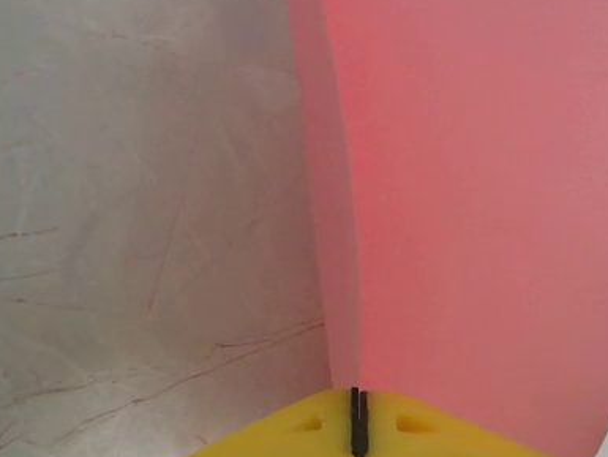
[request] What's the additional depth of point 82,358 compared with point 384,446?
[reply] 3.3cm
[request] Depth to point 338,253, please.
[reply] 13.5cm
[request] Please determine how far apart point 187,359 and point 384,446 are.
[reply] 5.4cm
[request] Can you tell me which is farther away, point 302,380 or point 38,113?
[reply] point 302,380
[request] From the camera, how far is point 187,359?
[reply] 11.8cm
[request] depth from camera for point 345,402
[reply] 8.6cm
[request] distance point 38,113 and point 302,380
[reply] 7.3cm
